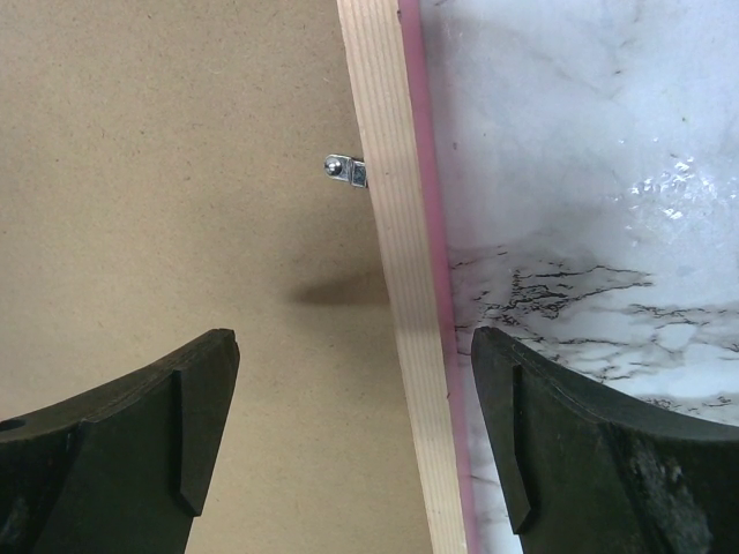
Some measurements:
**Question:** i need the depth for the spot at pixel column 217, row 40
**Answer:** That's 5.4in.

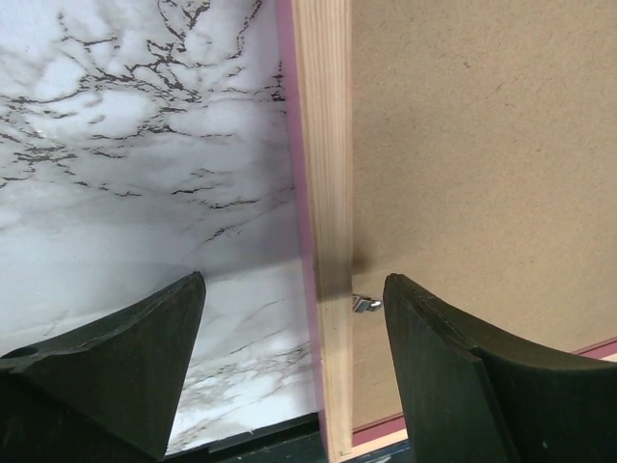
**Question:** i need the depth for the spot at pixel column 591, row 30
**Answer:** That's 5.4in.

